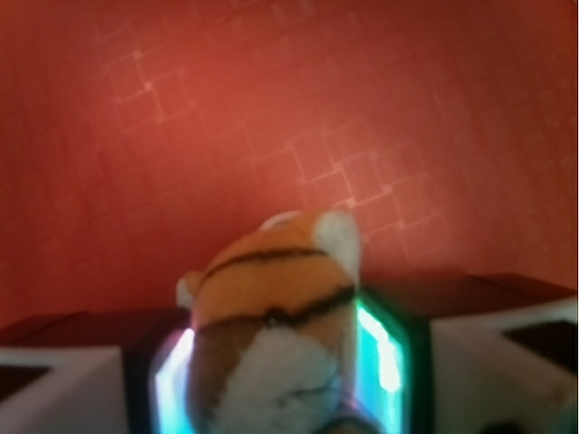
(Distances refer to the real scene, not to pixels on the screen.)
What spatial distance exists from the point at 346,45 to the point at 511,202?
0.048 meters

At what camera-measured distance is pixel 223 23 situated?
6.2cm

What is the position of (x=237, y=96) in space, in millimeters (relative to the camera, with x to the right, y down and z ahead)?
(-8, -26, 62)

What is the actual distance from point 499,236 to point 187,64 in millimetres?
76

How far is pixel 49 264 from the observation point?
65 mm

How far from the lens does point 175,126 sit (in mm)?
63

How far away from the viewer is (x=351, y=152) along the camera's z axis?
0.061 m

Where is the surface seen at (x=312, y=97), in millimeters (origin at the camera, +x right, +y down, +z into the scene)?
(8, -26, 61)

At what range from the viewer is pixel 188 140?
2.48 inches

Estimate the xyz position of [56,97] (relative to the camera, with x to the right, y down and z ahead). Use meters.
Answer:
(-0.050, -0.029, 0.064)

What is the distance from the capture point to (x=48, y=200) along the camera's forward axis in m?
0.065

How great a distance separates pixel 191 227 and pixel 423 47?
0.205ft

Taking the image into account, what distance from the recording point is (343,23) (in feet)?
0.200

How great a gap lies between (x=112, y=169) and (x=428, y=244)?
0.227 feet

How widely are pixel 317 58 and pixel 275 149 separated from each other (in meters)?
0.021

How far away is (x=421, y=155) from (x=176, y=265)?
0.056 m

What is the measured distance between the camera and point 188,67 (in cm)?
6.3

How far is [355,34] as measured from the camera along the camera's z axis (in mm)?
61
